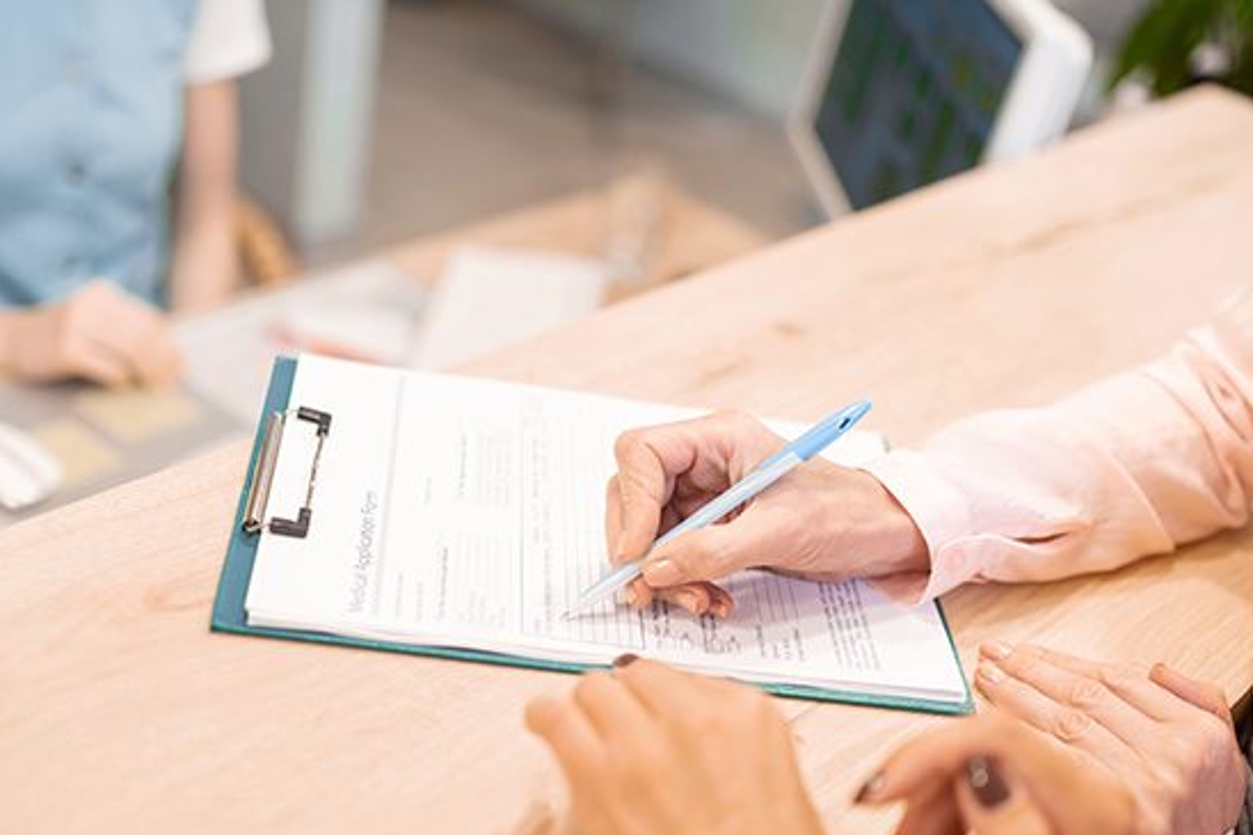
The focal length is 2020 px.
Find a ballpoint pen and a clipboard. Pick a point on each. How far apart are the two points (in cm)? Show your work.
Ballpoint pen: at (732, 497), depth ≈ 77.8 cm
Clipboard: at (300, 522), depth ≈ 77.5 cm
Offset in the image plane ≈ 16.6 cm
Depth offset = 77.8 - 77.5 = 0.3 cm
Straight-line distance = sqrt(offset in the image plane^2 + depth offset^2) = sqrt(16.6^2 + 0.3^2) = 16.6 cm
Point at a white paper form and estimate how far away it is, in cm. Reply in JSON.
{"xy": [536, 543], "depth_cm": 79.8}
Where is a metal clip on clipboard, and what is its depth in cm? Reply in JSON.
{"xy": [270, 472], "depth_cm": 79.3}
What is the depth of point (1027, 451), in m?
0.88
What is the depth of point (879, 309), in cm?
101.9
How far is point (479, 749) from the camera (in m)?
0.72
